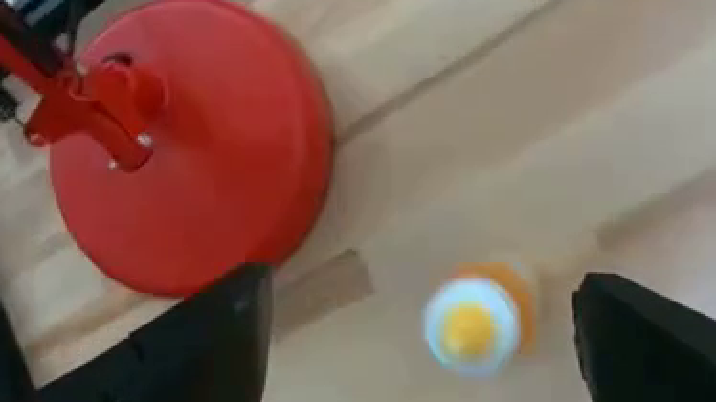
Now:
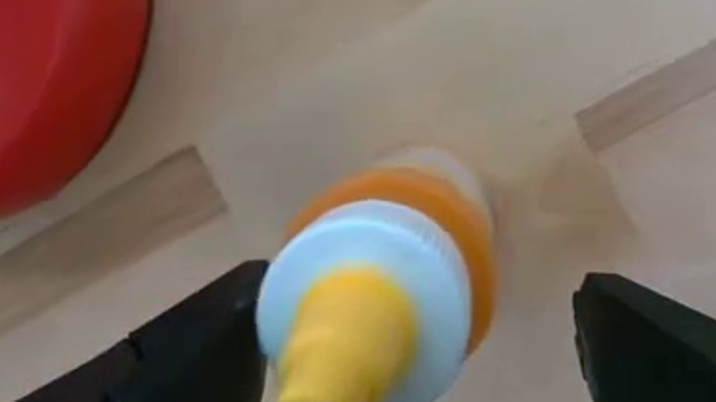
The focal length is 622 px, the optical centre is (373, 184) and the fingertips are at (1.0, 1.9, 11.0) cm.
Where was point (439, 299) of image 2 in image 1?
[499, 321]
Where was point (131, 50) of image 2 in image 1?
[320, 191]
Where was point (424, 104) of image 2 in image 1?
[500, 222]
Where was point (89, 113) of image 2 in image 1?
[296, 229]
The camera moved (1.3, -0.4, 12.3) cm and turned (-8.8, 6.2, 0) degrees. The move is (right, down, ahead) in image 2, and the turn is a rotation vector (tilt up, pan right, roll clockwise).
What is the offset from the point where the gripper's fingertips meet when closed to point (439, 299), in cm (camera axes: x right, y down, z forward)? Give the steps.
Same point in image 1: (499, 321)
Lens distortion: small
With the camera's turn undone = (499, 321) rotated by (8.8, -6.2, 0) degrees = (428, 222)
Parallax in y = 222 - 299 = -77 px
Pixels from centre = 222 - 184 = 38 px
Depth = (focal length * move down - pixels from centre * move ahead) / parallax = (622 * (-0.4) - 38 * 12.3) / (-77) = (-248.8 - 467.4) / (-77) = -716.2 / (-77) = 9.3 cm
Right of the camera = (x - centre x) * depth / focal length = (439 - 373) * 9.3 / 622 = 1.0 cm
Down from the camera = (y - centre y) * depth / focal length = (299 - 184) * 9.3 / 622 = 1.7 cm
From the fingertips = (right, down, depth) - fingertips = (1.0, 1.7, 9.3) - (1.0, 1.9, 11.0) = (0.0, -0.2, -1.7) cm
Between the fingers? yes
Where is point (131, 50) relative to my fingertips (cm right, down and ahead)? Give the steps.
Same point in image 1: (320, 191)
Lens distortion: small
With the camera's turn undone = (320, 191) rotated by (8.8, -6.2, 0) degrees = (250, 94)
Parallax in x = 250 - 131 = 119 px
Pixels from centre = 250 - 373 = -123 px
Depth = (focal length * move right - pixels from centre * move ahead) / parallax = (622 * 1.3 - (-123) * 12.3) / 119 = (808.6 - (-1512.9)) / 119 = 2321.5 / 119 = 19.5 cm
Right of the camera = (x - centre x) * depth / focal length = (131 - 373) * 19.5 / 622 = -7.6 cm
Down from the camera = (y - centre y) * depth / focal length = (50 - 184) * 19.5 / 622 = -4.2 cm
From the fingertips = (right, down, depth) - fingertips = (-7.6, -4.2, 19.5) - (1.0, 1.9, 11.0) = (-8.6, -6.1, 8.5) cm
Between the fingers? no
